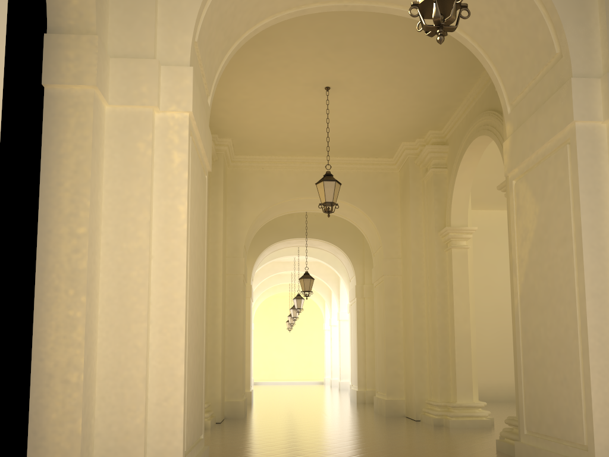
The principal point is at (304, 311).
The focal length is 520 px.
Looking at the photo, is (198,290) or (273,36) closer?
(198,290)

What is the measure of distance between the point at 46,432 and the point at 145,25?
3.58 metres

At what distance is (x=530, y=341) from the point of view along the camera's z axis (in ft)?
18.9

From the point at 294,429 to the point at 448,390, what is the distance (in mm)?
3520

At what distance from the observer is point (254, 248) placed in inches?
700

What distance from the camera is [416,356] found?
39.9 feet

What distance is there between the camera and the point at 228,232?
13.2 meters

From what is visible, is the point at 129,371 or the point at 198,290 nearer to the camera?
the point at 129,371

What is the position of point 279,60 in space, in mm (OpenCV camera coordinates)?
(-442, -4381, 9108)

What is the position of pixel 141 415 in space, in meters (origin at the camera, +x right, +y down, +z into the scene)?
(-1.35, 0.86, 4.31)

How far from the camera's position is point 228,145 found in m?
12.3

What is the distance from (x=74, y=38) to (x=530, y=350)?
5334mm

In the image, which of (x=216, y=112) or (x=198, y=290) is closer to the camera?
(x=198, y=290)

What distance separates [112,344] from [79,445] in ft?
2.76

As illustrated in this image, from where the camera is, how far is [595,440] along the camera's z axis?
4.61m

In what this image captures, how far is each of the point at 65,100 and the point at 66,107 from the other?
6 cm

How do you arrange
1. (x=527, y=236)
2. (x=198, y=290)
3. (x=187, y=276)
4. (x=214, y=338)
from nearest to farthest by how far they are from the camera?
(x=187, y=276) → (x=198, y=290) → (x=527, y=236) → (x=214, y=338)

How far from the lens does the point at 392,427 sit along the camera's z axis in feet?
35.5

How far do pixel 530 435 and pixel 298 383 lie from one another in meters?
29.0

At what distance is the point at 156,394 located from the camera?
14.5ft

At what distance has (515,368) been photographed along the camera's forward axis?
707 centimetres

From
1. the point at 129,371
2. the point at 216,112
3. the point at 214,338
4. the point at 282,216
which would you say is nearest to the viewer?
the point at 129,371

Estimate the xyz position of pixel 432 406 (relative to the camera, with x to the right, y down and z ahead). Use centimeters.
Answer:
(289, 214, 1175)
